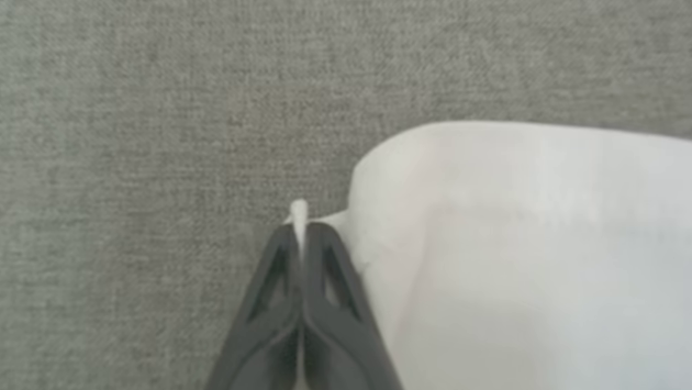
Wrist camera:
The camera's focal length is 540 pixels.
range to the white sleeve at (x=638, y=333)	94 mm
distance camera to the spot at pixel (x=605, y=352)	93 mm
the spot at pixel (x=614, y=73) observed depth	100 mm
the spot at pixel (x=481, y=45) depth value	100 mm
